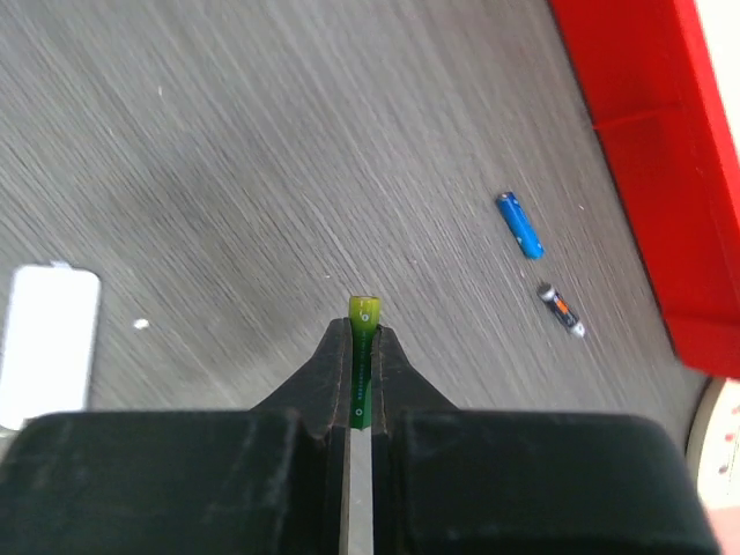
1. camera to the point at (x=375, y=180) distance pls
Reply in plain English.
The depth is 22.6 cm.
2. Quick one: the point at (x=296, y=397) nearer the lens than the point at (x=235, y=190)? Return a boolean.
True
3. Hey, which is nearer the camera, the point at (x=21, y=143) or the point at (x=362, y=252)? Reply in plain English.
The point at (x=21, y=143).
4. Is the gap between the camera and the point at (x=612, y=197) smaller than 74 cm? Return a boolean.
True
